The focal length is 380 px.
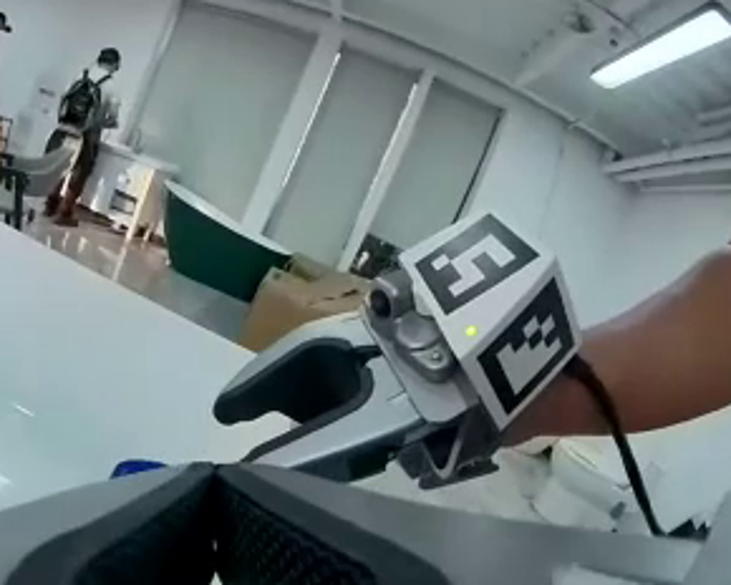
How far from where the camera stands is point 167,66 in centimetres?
326.9

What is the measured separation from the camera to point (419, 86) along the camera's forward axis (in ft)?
11.861

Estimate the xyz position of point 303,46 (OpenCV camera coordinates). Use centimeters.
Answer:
(-44.7, -244.6, 343.5)

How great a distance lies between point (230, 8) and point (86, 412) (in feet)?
13.385

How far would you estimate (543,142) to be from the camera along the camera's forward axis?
379.1 cm

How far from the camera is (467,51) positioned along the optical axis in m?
3.331

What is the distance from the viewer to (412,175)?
384.3 centimetres

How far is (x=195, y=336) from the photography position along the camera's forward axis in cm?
86.6

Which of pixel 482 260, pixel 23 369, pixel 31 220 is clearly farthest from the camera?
pixel 31 220

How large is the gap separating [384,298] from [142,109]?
4.309 m

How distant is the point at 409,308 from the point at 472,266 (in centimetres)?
4.2

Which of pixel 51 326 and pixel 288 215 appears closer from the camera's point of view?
pixel 51 326

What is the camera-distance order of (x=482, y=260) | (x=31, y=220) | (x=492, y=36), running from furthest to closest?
(x=492, y=36), (x=31, y=220), (x=482, y=260)

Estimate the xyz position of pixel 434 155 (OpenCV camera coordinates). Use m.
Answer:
(0.723, -1.321, 3.828)

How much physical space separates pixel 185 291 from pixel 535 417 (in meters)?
2.883

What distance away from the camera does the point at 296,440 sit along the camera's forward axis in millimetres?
188

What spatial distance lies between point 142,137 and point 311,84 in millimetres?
1869

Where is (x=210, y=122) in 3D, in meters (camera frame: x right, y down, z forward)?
(-1.467, -1.774, 3.461)

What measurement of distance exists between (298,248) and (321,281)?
1182mm

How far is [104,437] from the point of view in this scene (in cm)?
82.8

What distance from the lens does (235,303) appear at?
3065mm

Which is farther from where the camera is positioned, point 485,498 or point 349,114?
point 349,114
